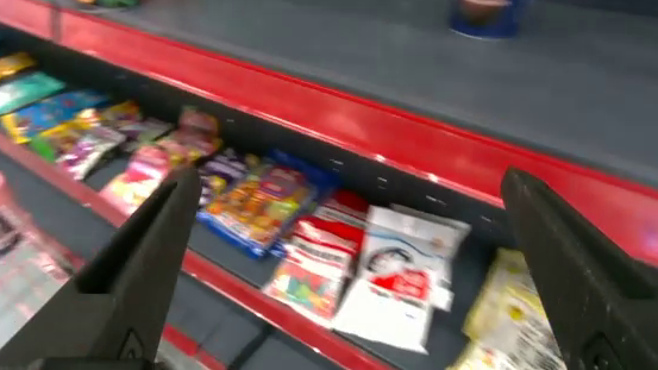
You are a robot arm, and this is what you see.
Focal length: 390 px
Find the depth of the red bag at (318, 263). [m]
About 0.63 meters

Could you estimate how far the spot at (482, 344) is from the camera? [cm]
About 55 centimeters

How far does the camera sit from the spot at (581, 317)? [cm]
About 9 centimeters

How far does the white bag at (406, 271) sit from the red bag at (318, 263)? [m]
About 0.14 meters

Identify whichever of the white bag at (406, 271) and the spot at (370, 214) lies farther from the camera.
The spot at (370, 214)

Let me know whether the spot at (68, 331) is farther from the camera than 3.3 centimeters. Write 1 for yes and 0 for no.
1

